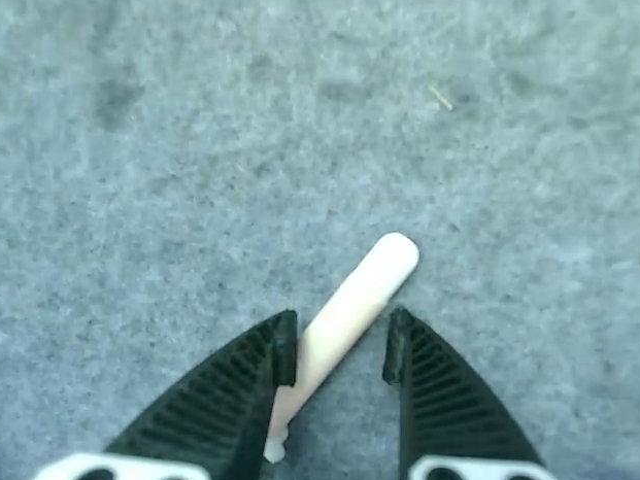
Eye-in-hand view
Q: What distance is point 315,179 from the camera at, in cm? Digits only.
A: 12.7
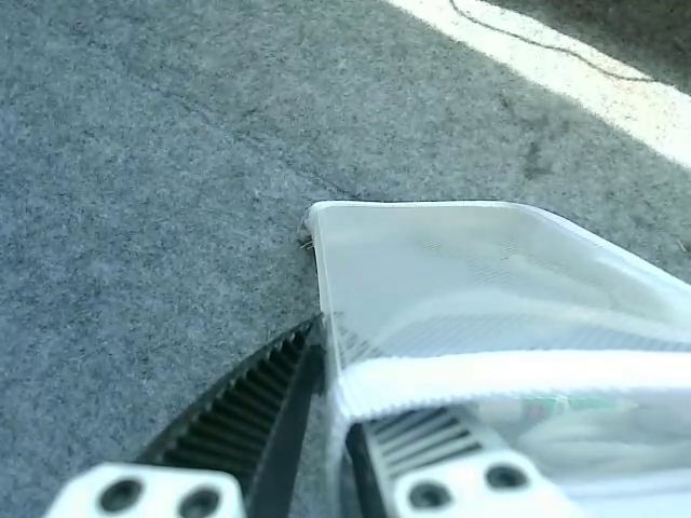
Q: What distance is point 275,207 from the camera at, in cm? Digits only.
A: 29.3
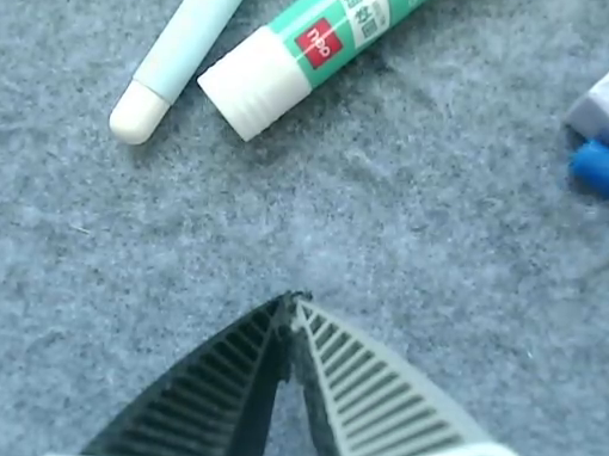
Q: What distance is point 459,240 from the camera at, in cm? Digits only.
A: 13.3
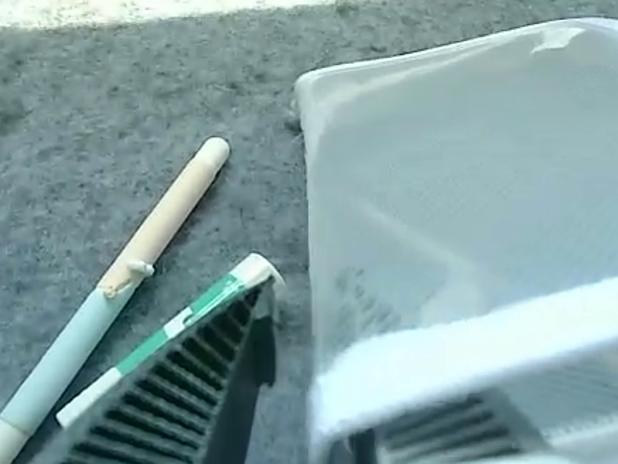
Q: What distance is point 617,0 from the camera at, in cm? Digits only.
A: 32.9
